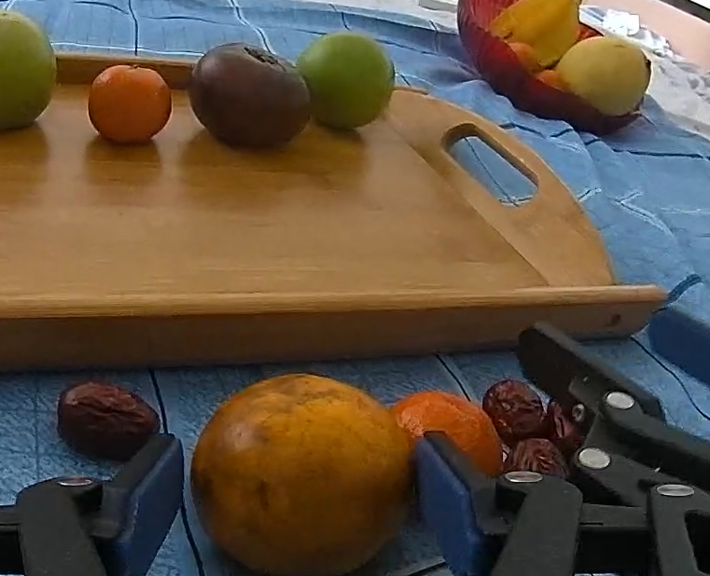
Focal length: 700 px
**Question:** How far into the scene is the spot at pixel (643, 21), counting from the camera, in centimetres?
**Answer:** 156.7 centimetres

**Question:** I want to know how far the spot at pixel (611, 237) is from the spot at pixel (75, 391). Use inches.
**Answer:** 12.4 inches

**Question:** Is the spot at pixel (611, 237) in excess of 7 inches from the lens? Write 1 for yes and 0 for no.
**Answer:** 1

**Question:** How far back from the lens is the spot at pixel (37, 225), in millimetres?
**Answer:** 251 millimetres

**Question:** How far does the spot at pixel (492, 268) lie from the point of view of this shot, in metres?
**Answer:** 0.318 metres

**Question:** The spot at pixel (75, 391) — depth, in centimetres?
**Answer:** 17.3 centimetres

